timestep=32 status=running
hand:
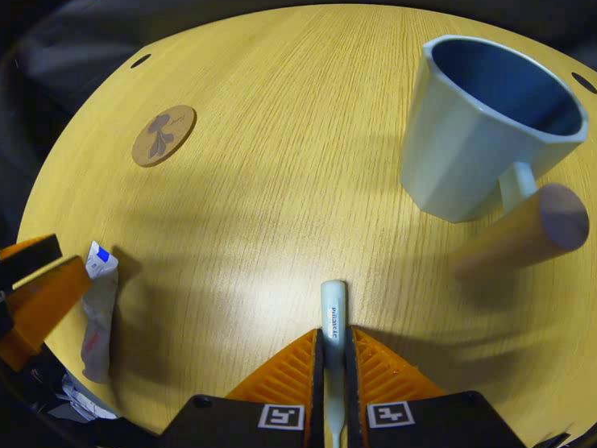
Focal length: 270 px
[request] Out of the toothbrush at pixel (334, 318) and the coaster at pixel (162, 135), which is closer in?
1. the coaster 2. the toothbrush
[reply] 2
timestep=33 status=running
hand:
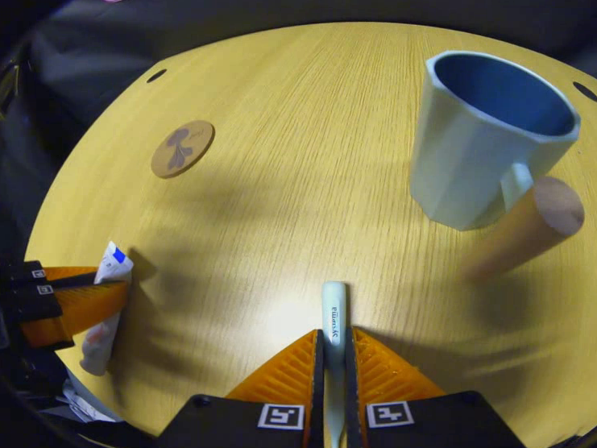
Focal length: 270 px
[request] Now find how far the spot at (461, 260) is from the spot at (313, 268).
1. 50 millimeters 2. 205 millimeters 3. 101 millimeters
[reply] 3
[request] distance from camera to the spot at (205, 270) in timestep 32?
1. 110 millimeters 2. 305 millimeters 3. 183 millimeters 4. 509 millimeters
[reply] 3
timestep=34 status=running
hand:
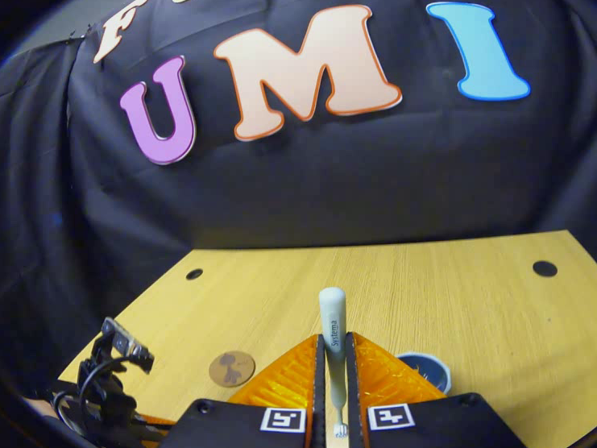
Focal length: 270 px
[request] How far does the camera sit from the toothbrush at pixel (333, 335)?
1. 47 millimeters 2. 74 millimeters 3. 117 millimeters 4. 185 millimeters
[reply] 3
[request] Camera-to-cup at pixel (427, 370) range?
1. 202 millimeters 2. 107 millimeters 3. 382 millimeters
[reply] 1
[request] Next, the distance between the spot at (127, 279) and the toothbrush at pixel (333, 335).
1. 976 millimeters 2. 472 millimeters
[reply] 1
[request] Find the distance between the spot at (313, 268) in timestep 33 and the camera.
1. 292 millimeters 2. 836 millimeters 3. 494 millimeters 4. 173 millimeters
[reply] 4
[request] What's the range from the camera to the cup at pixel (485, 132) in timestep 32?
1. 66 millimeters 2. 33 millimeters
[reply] 1
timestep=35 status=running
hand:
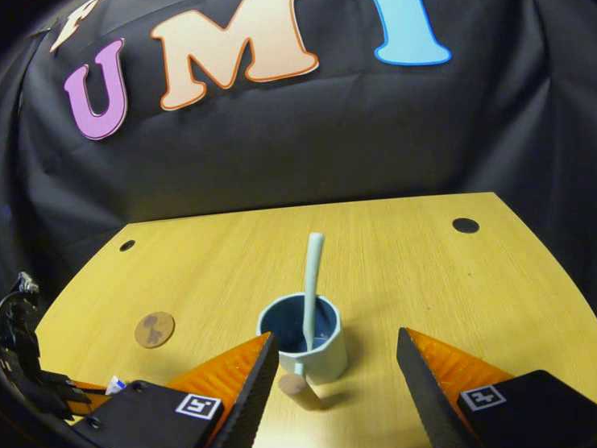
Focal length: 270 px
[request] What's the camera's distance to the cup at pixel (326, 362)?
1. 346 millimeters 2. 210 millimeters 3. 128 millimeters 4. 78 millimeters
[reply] 2
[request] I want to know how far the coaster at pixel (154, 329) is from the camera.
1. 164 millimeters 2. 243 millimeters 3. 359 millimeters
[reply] 3
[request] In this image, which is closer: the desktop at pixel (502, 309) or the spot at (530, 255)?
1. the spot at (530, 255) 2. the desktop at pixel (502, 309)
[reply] 2
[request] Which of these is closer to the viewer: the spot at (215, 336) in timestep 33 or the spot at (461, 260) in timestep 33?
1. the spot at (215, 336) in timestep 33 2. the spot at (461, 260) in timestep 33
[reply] 2
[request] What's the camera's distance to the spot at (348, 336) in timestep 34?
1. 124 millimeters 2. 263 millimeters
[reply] 1
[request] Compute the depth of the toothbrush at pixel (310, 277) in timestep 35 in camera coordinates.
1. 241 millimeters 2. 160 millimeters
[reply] 1
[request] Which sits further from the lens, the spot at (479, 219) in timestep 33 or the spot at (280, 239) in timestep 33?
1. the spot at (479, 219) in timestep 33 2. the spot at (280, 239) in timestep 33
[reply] 2
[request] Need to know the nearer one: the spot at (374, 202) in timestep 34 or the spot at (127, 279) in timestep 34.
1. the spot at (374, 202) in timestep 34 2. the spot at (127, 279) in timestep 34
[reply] 1
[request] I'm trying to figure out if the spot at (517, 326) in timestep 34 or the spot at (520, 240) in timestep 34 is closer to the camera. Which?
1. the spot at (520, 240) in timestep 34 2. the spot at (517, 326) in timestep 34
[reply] 2
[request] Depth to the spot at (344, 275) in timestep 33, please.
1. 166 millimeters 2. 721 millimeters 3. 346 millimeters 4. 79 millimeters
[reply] 1
